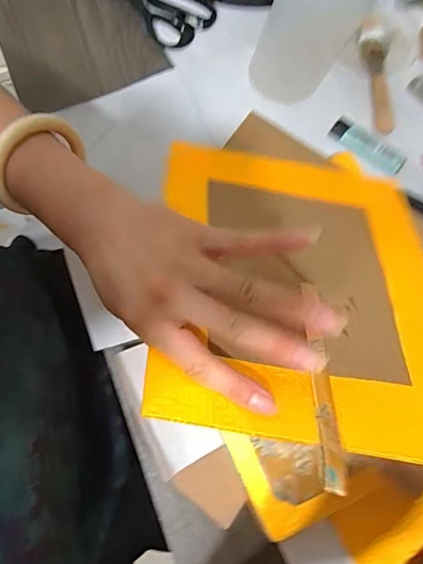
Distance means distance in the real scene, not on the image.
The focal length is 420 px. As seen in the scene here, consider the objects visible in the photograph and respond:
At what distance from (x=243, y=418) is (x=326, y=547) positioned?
20.3 cm

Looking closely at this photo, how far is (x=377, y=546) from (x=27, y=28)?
59.1 cm

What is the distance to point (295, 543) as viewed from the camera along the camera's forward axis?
38.2cm

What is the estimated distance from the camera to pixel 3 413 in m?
0.237

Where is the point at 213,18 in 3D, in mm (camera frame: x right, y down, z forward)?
(-4, -307, 458)

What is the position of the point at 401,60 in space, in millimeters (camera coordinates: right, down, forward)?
(205, -257, 497)

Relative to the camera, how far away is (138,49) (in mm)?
434

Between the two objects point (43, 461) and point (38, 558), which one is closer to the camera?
point (38, 558)

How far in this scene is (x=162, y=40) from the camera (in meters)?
0.440

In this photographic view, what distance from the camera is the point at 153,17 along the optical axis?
434 millimetres

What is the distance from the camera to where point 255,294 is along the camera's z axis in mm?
245

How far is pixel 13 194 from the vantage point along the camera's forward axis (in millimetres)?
274

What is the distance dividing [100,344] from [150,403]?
0.505 feet

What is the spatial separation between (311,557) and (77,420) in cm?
21.7

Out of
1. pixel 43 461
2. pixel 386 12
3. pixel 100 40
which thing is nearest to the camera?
pixel 43 461

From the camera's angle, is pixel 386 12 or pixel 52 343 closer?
pixel 52 343

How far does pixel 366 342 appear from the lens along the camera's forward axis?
0.303 m

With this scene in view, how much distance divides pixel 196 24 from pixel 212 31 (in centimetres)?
2.1

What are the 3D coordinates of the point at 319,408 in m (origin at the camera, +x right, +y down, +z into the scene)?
(0.055, 0.068, 0.263)

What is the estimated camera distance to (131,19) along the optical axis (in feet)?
1.424

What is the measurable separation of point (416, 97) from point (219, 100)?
0.220 meters

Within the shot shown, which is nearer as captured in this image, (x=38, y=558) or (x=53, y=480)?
(x=38, y=558)

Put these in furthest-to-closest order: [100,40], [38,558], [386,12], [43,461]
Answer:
[386,12] → [100,40] → [43,461] → [38,558]
